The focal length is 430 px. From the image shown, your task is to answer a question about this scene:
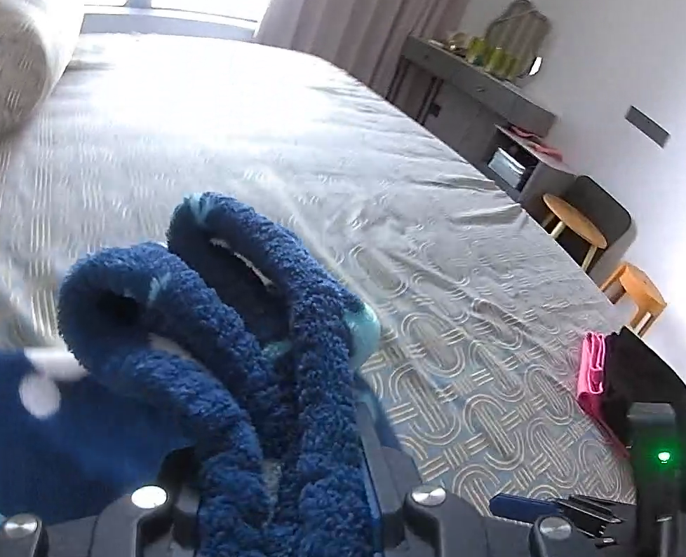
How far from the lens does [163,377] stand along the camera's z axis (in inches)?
3.69

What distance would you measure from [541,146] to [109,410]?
2.307m

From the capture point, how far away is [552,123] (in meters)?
2.059

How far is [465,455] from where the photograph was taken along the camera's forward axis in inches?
15.05

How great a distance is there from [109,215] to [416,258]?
0.403 meters

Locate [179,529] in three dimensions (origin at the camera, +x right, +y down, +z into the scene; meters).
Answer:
(-0.031, 0.050, 0.071)

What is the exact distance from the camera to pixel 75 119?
0.588m

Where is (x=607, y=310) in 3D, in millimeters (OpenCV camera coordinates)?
(544, 51, 769)

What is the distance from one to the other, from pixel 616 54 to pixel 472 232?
6.035ft

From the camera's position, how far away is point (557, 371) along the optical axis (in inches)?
21.20

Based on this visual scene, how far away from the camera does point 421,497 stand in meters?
0.077

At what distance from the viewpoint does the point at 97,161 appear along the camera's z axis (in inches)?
20.25

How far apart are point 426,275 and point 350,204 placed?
0.528 feet

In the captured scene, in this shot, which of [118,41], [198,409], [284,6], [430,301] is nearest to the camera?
[198,409]

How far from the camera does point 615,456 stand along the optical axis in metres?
0.458

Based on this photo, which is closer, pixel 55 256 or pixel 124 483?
pixel 124 483

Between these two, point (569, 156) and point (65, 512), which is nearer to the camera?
point (65, 512)

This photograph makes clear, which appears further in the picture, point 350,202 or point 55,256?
point 350,202

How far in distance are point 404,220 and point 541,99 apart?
6.444ft

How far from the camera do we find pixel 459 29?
7.954 feet

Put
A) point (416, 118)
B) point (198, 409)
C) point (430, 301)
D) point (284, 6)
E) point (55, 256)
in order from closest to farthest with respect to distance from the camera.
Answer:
1. point (198, 409)
2. point (55, 256)
3. point (430, 301)
4. point (284, 6)
5. point (416, 118)

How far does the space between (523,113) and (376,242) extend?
1.782 meters

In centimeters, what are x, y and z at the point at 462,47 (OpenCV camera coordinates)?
(75.7, -140.2, 230.2)
